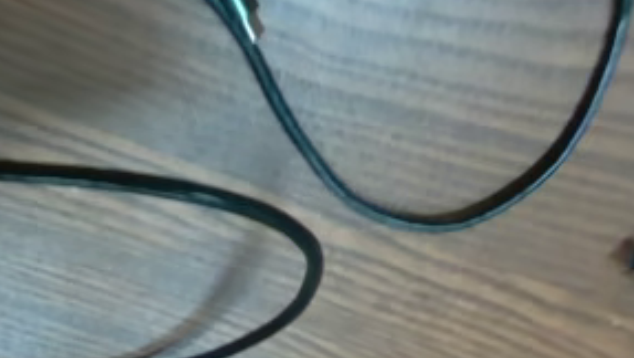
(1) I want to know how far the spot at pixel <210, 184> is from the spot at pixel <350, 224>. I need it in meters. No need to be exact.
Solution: Just about 0.05 m.
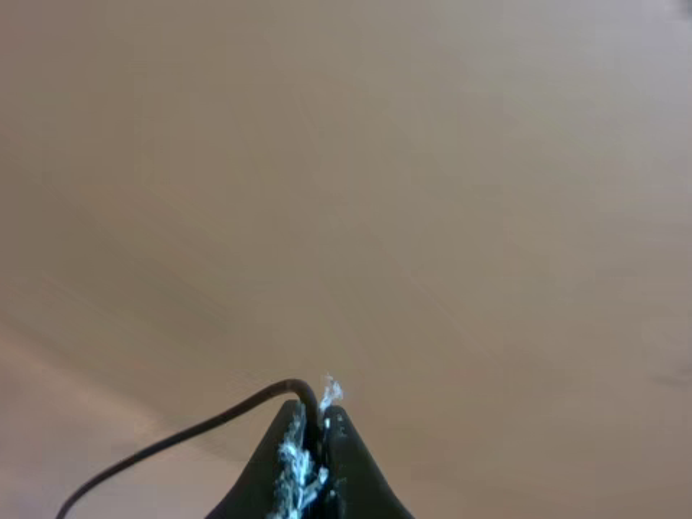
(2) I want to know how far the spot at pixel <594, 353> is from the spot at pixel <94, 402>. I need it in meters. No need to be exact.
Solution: Just about 0.66 m.
